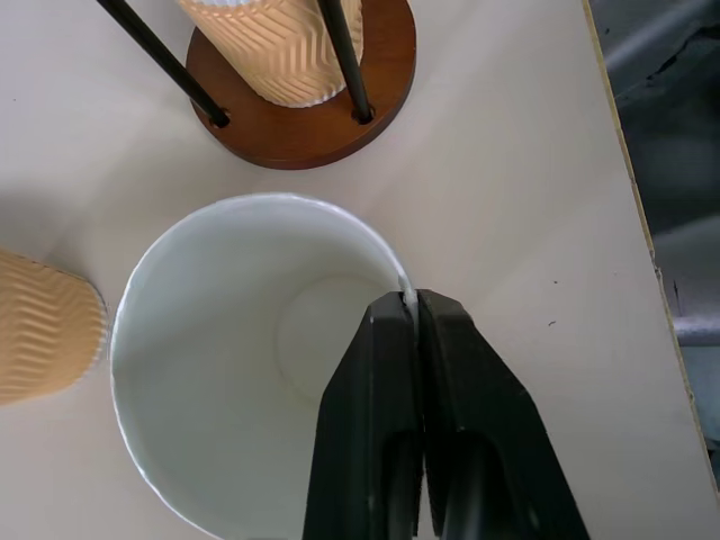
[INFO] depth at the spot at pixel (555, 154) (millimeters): 181
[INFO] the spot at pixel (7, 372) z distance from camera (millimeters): 146
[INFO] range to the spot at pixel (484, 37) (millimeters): 193
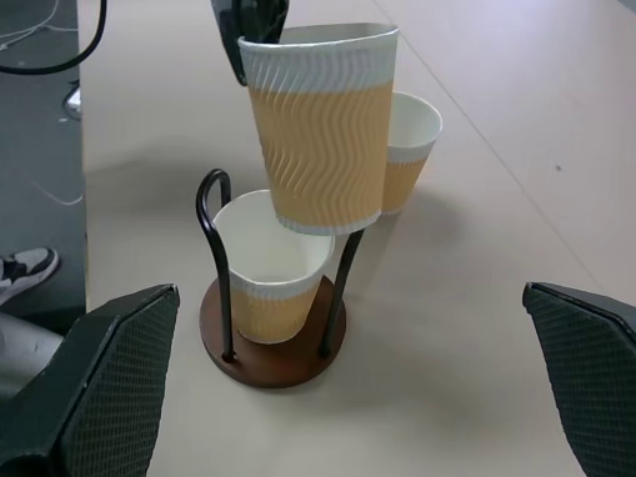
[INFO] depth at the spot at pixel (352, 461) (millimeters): 300
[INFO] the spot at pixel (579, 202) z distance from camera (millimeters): 480
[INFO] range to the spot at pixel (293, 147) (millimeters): 213
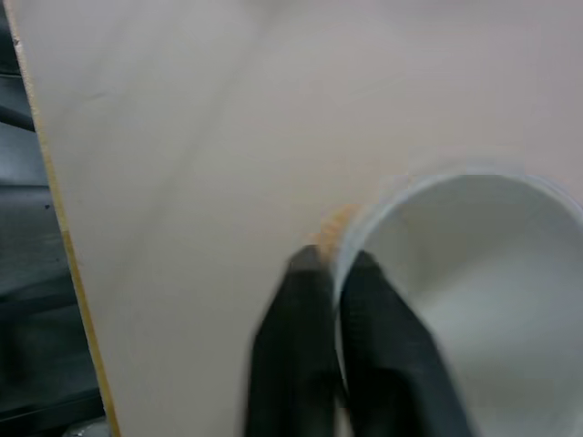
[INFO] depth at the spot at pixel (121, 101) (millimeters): 163
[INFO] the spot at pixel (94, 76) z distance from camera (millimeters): 163
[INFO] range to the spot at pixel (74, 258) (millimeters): 156
